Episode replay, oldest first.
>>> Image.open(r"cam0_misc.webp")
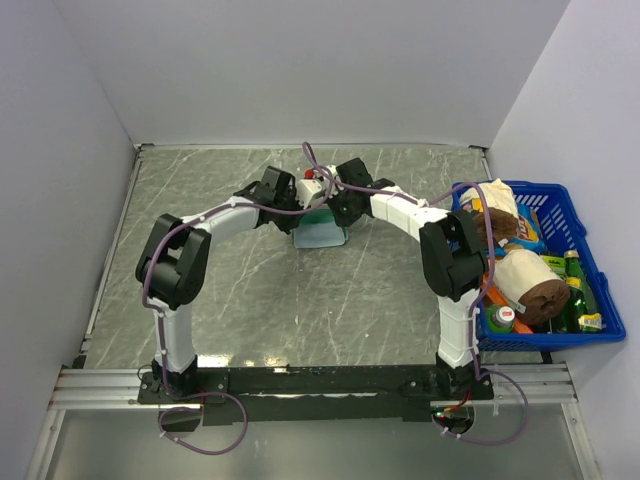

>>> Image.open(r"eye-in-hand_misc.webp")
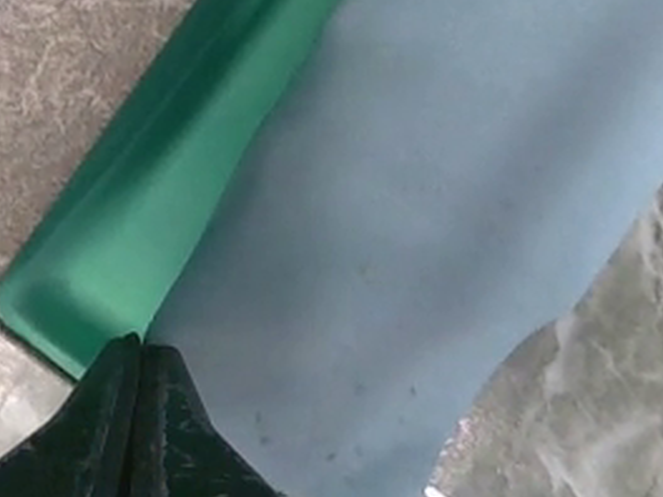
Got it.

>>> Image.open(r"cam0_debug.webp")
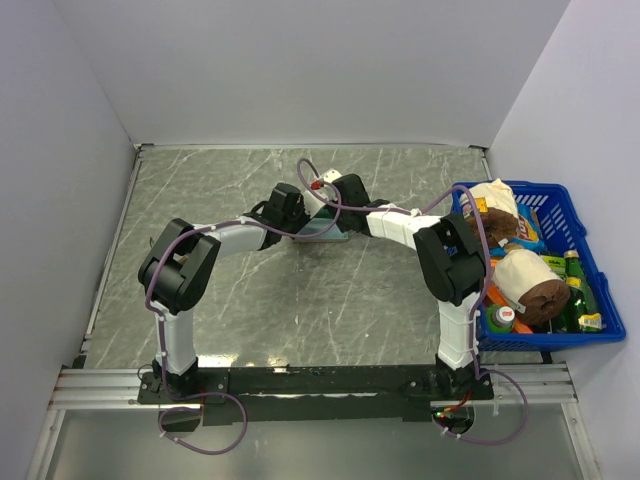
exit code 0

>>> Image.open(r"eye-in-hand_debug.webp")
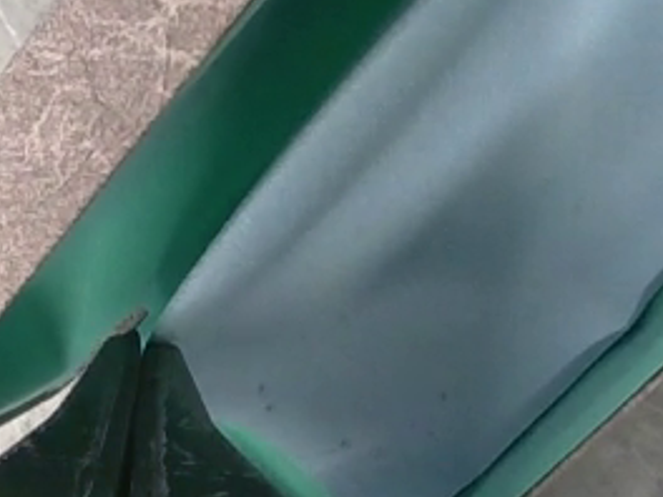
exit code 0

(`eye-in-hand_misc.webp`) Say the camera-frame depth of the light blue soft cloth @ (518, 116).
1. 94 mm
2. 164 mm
2.
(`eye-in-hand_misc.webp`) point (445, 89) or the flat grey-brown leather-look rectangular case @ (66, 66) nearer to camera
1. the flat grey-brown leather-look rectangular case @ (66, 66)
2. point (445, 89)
1.
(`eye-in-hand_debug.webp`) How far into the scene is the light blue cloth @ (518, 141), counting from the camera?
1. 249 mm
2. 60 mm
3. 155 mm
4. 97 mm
3.
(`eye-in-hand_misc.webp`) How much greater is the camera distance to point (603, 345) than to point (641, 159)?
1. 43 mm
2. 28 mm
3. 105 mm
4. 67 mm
2.
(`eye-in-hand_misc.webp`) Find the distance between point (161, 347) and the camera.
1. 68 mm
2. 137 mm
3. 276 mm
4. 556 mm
2.
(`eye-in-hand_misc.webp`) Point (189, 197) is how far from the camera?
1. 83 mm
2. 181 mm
2.
